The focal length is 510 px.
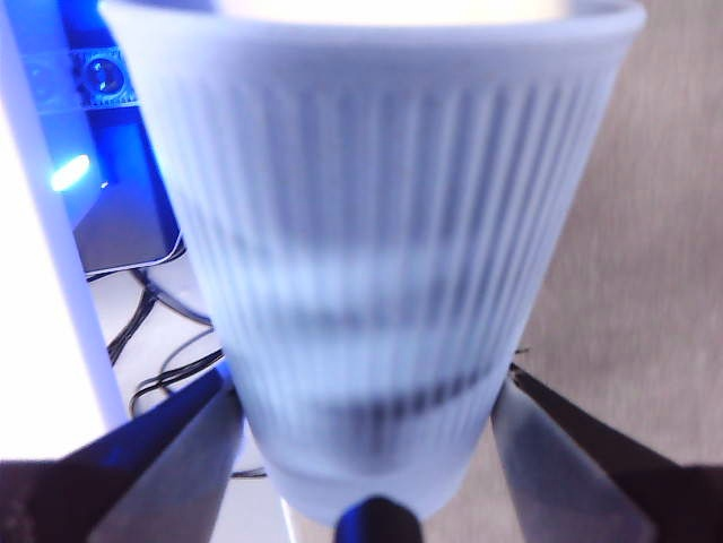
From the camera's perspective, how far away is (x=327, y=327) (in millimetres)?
77

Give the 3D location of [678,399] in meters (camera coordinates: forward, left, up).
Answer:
(0.232, -0.139, -0.059)

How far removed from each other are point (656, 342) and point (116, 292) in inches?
34.64

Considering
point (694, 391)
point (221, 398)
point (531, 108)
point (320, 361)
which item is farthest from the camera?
point (694, 391)

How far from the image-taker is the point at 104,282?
881 mm

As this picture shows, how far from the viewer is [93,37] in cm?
66.5

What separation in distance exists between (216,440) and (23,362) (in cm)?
10.1

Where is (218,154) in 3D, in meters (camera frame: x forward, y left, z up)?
(0.064, 0.019, 0.015)

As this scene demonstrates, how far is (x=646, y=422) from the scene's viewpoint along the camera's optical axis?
0.23 meters

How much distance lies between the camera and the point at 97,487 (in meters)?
0.07

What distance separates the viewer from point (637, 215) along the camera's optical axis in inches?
7.73

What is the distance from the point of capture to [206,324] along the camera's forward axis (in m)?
0.95

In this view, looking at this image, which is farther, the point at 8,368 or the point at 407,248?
the point at 8,368

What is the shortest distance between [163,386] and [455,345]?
99.8 centimetres

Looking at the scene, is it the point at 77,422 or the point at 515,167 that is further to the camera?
the point at 77,422

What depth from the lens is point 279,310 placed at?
0.256 ft

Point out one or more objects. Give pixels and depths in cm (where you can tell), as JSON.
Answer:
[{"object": "dark box", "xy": [119, 216], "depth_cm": 74.1}, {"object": "small blue light", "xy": [71, 172]}]

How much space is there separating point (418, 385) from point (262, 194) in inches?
1.68
